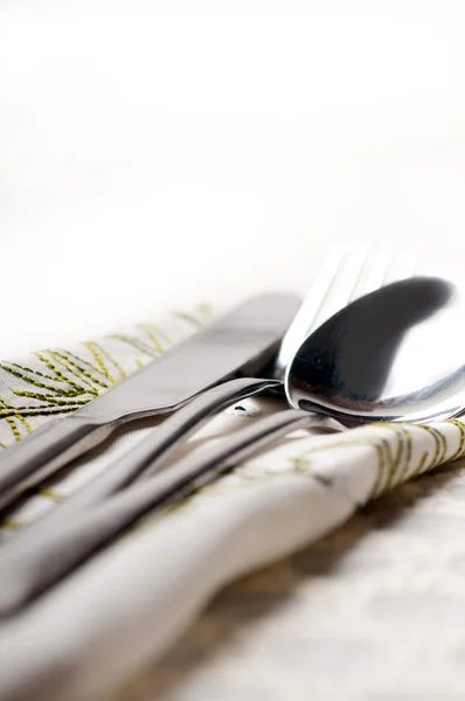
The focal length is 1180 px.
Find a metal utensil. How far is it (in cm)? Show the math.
Position in the image: (344, 390)
Opposite edges: (0, 590), (463, 310)
Size in the image = √((463 - 0)² + (590 - 310)²) = 541 px
Real size ≈ 12.3 cm
Distance from the camera = focal length · real size / size in the image = 1180 · 12.3 / 541 = 26.8 cm
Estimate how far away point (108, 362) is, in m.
0.289
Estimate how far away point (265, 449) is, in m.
0.230
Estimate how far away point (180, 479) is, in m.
0.208
